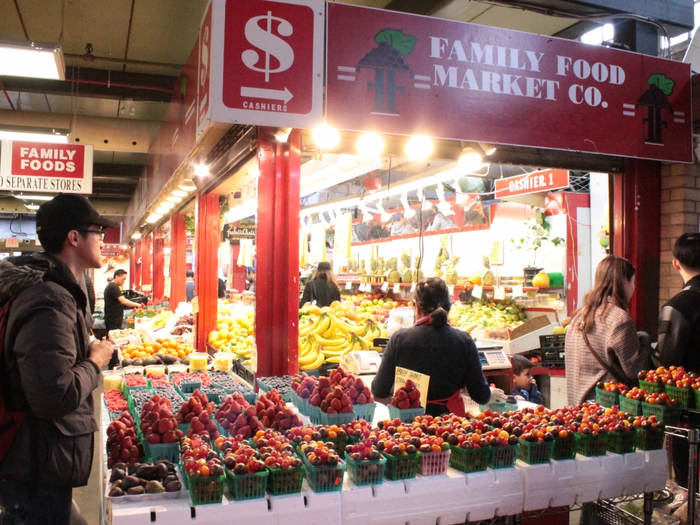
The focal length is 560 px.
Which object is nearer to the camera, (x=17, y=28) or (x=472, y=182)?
(x=17, y=28)

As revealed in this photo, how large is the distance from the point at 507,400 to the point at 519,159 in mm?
2027

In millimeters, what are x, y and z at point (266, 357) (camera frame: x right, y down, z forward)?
(-605, 689, 4022)

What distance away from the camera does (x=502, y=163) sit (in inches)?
190

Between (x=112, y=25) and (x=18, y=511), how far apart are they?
627cm

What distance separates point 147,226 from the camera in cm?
1507

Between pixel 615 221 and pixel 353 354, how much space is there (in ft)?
8.93

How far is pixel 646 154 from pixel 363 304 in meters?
5.51

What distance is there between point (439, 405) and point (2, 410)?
7.89 ft

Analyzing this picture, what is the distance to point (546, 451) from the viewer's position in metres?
2.59

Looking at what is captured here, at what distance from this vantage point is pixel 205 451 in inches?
89.0

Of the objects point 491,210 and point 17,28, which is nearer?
point 17,28

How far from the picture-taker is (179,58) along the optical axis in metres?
7.88

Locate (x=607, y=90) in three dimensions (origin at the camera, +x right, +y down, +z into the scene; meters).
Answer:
(2.13, -1.42, 4.58)

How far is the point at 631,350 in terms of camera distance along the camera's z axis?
3.64 meters

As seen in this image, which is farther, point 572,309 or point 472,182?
point 472,182

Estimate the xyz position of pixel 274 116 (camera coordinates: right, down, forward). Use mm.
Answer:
(-487, -945, 3599)

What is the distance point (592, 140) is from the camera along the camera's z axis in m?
4.54

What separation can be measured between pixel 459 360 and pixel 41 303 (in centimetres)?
238

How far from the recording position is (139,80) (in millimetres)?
8472

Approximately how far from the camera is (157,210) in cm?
989

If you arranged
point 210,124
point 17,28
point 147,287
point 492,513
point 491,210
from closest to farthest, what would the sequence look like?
point 492,513
point 210,124
point 17,28
point 491,210
point 147,287

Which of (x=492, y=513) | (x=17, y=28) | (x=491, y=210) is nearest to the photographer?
(x=492, y=513)
